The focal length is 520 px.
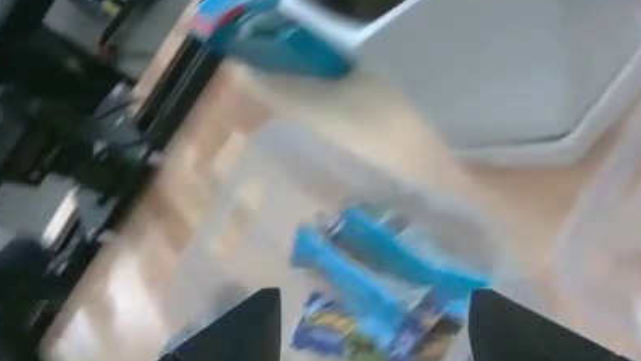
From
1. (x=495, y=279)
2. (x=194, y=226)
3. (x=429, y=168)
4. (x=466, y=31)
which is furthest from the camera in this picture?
(x=194, y=226)

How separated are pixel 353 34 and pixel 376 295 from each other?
0.14 m

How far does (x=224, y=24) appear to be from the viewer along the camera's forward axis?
18.30 inches

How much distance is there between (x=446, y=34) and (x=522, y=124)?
79mm

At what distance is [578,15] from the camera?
20.8 centimetres

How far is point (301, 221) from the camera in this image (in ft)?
1.29

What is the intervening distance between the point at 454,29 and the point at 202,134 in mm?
394

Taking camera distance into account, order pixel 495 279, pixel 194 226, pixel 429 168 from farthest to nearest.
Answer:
1. pixel 194 226
2. pixel 429 168
3. pixel 495 279

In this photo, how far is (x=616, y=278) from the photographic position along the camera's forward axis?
237 mm

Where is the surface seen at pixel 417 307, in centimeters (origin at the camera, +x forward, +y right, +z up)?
(25.9, 4.9, -6.4)

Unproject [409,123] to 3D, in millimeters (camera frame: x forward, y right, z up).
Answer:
(365, 62, 39)

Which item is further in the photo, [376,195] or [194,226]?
[194,226]

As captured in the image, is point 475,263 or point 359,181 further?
point 359,181

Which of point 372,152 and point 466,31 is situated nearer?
point 466,31

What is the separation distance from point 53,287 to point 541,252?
0.55 metres

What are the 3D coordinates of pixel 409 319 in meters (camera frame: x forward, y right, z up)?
(0.257, 0.045, -0.070)

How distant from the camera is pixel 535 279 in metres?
0.26

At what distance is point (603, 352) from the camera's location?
0.07 metres

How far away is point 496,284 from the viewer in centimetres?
24.8

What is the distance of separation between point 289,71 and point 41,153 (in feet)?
0.90

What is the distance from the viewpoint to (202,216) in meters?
0.49

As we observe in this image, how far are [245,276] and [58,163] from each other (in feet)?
0.91

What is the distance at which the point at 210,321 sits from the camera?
41.8 centimetres
